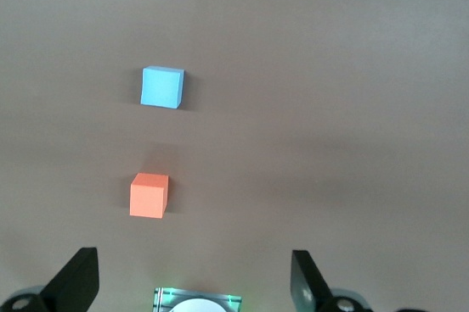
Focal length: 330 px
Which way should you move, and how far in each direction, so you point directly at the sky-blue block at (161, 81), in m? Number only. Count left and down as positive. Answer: [0.080, -0.107]
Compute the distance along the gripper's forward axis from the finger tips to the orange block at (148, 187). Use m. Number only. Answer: 0.425
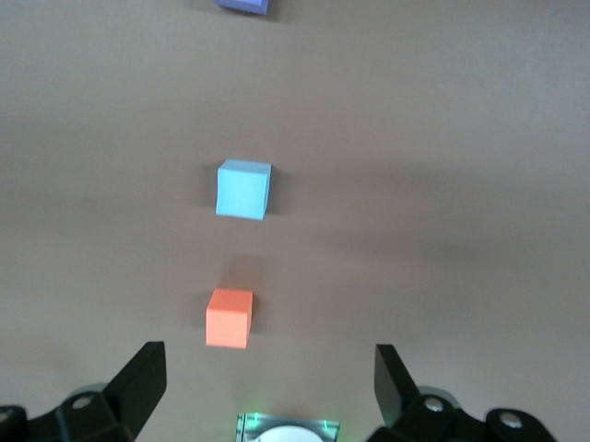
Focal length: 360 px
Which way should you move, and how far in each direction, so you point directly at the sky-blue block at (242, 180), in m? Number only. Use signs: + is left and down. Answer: [0.054, -0.079]
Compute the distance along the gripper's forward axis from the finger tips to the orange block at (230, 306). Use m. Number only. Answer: 0.358
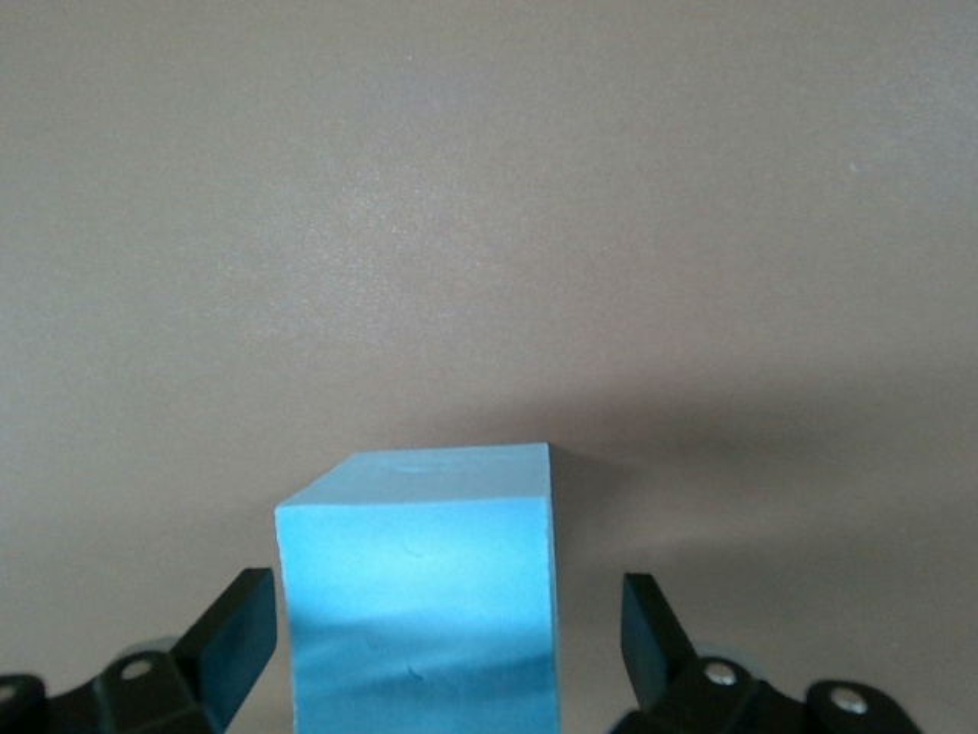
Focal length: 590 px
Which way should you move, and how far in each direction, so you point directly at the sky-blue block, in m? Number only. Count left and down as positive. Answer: [0.005, -0.027]
